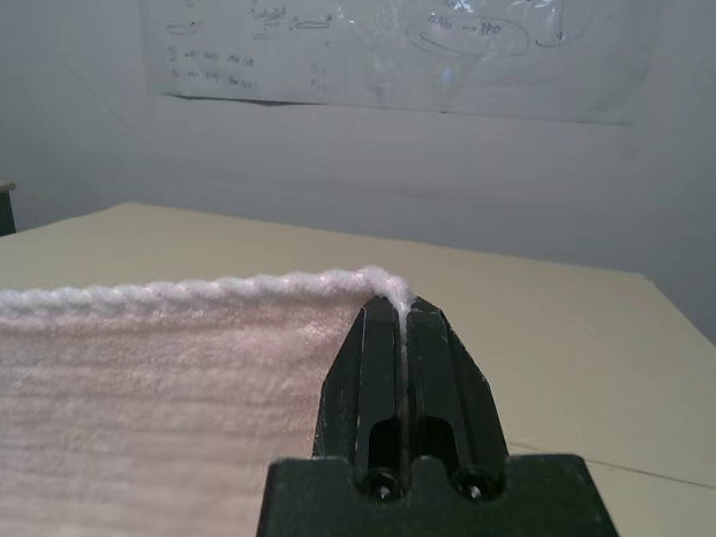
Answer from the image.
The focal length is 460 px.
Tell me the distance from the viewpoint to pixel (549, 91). Approximately 46.9 inches.
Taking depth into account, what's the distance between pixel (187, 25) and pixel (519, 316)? Approximately 52.1 inches.
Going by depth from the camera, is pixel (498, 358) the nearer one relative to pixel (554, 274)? Yes.
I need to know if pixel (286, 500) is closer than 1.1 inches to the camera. No.
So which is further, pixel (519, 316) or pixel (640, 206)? Pixel (640, 206).
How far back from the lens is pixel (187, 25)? Approximately 54.6 inches.
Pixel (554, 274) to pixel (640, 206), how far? Approximately 20.3 inches.
